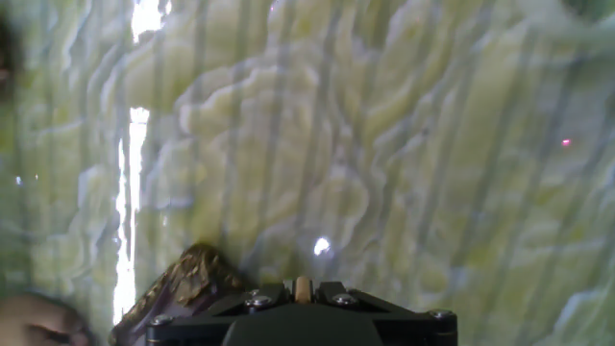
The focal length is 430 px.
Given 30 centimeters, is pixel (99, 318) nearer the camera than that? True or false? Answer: false
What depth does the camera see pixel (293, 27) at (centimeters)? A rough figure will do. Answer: approx. 38 centimeters
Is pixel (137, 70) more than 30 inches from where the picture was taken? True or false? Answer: false
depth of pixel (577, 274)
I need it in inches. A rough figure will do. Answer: approx. 16 inches
